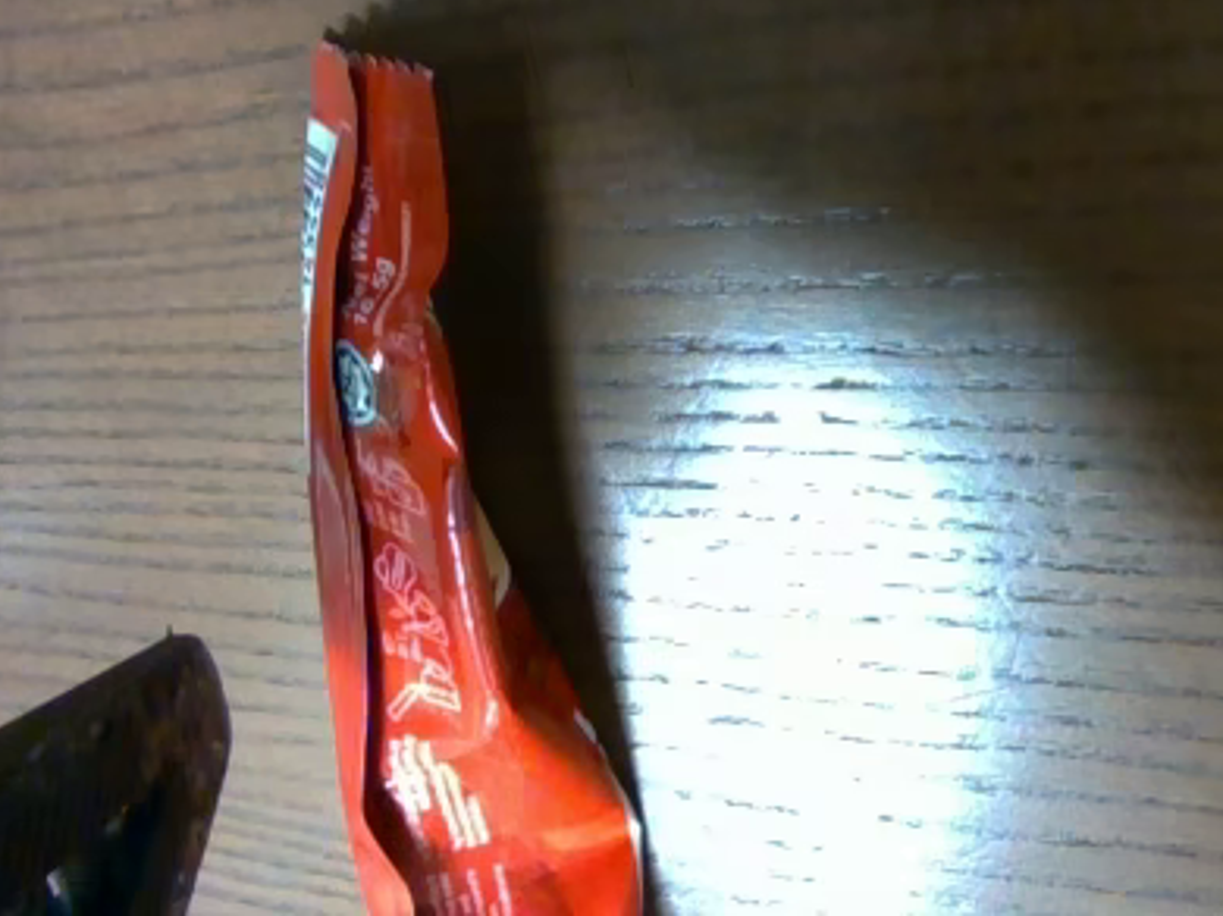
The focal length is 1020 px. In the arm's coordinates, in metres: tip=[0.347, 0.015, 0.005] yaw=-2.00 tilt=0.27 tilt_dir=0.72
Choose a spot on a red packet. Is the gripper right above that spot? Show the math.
Red packet: at (484, 804)
Going straight down, the gripper lands at: (753, 616)
Gap right in the image ≈ -0.027 m
Gap up in the image ≈ -0.019 m
Image right, in the arm's axes = (cos(yaw), sin(yaw)) = (cos(-2.00), sin(-2.00)) = (-0.416, -0.909)
Image up, in the arm's axes = (-sin(yaw), cos(yaw)) = (0.909, -0.416)
Move = gap right × image right + gap up × image up = -0.027 × (-0.416, -0.909) + (-0.019) × (0.909, -0.416) = (-0.006, 0.032) m
Target = tip + move = (0.347, 0.015) + (-0.006, 0.032) = (0.341, 0.047) m
Length of the move = √((-0.006)² + 0.032²) = 0.033 m
Lined up (within 0.02 m)? 0.033 ≥ 0.02, so no
